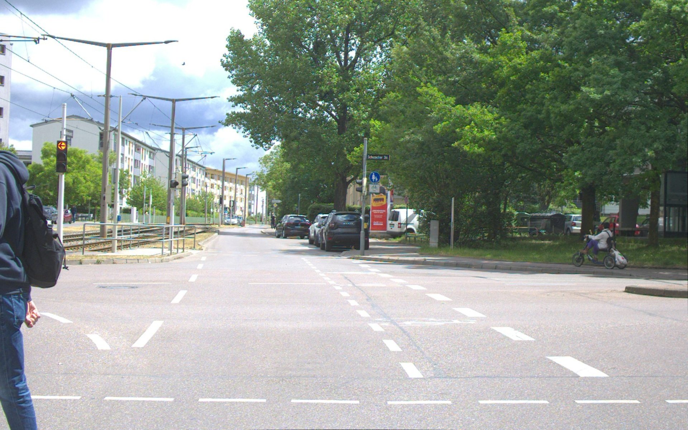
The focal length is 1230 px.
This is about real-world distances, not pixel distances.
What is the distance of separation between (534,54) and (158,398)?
36408mm

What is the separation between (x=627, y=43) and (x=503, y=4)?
480 inches

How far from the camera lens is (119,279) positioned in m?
24.5

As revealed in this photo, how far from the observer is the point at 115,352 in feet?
39.6

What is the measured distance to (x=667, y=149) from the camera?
33546 millimetres

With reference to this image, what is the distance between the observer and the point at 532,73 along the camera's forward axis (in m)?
43.3

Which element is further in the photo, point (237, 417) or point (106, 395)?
point (106, 395)

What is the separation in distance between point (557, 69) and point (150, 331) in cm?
3098

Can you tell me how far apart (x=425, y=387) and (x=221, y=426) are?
2339 millimetres

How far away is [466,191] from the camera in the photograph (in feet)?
156

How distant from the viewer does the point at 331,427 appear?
8.28m

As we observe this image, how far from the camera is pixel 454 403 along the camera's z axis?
9302mm

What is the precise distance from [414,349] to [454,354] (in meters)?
0.52

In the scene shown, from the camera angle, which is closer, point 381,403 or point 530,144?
point 381,403

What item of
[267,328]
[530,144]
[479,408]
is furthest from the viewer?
[530,144]

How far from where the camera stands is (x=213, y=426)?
834cm

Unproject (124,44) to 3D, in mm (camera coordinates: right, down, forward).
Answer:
(-10710, -8133, 60614)

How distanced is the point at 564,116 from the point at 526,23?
657cm

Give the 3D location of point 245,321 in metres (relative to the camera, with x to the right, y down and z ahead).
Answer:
(-1.24, 1.42, 15.87)

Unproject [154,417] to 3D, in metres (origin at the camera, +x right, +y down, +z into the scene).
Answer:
(-1.29, 1.43, 8.51)

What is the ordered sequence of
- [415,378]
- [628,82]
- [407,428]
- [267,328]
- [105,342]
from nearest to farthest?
[407,428], [415,378], [105,342], [267,328], [628,82]

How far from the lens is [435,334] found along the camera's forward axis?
14.4 metres

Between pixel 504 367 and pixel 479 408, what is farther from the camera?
pixel 504 367
